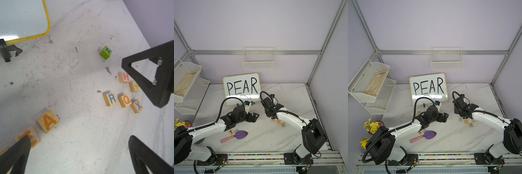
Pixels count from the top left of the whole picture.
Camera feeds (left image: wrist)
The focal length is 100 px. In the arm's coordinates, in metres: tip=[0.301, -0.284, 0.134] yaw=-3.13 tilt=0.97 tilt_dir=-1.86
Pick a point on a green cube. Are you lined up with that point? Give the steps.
Green cube: at (106, 52)
Going straight down, the gripper lands at: (57, 138)
Gap right in the picture ~ 0.126 m
Gap up in the picture ~ 0.228 m
Picture right, in the arm's axes = (cos(yaw), sin(yaw)) = (cos(-3.13), sin(-3.13)) = (-1.000, -0.012)
Picture up, in the arm's axes = (-sin(yaw), cos(yaw)) = (0.012, -1.000)
Move = gap right * picture right + gap up * picture up = 0.126 * (-1.000, -0.012) + 0.228 * (0.012, -1.000) = (-0.123, -0.230) m
Goal = tip + move = (0.301, -0.284) + (-0.123, -0.230) = (0.178, -0.514) m
Distance to move = sqrt((-0.123)**2 + (-0.230)**2) = 0.261 m
Lined up (within 0.02 m)? 0.261 >= 0.02, so no
